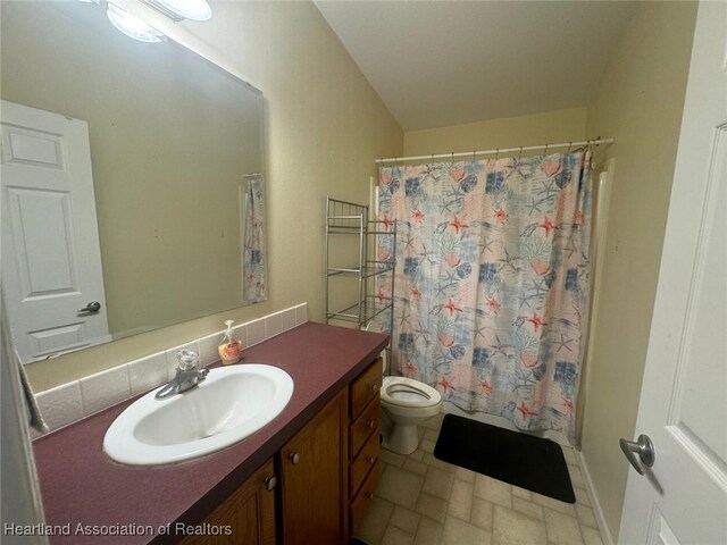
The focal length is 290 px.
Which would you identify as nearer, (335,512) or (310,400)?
(310,400)

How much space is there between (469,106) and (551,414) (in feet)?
7.69

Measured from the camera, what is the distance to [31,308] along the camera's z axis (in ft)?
2.16

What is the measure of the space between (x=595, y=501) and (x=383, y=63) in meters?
2.71

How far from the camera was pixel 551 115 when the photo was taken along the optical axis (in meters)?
2.37

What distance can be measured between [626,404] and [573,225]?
1.03 m

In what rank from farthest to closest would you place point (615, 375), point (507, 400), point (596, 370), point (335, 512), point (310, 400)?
point (507, 400)
point (596, 370)
point (615, 375)
point (335, 512)
point (310, 400)

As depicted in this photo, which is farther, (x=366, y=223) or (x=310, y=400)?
(x=366, y=223)

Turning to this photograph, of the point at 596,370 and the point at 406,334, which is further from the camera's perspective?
the point at 406,334

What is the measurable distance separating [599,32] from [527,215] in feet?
3.17

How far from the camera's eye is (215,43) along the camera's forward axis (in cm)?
101

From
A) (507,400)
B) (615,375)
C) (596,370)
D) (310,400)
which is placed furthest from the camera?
(507,400)

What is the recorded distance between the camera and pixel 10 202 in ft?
2.01

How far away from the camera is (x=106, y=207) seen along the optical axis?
77 centimetres

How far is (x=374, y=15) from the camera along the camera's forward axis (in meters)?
1.48

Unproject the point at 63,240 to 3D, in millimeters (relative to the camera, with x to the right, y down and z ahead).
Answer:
(-723, -78, 698)

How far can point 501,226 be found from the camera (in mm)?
1923

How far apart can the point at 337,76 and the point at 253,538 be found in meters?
2.06

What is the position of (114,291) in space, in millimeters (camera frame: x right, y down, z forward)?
(-691, 52, 804)

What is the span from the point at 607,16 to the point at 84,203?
2269mm

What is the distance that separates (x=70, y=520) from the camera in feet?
1.57

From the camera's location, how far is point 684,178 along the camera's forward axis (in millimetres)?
538

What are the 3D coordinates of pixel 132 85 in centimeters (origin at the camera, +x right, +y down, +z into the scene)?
(-65, -53, 82)
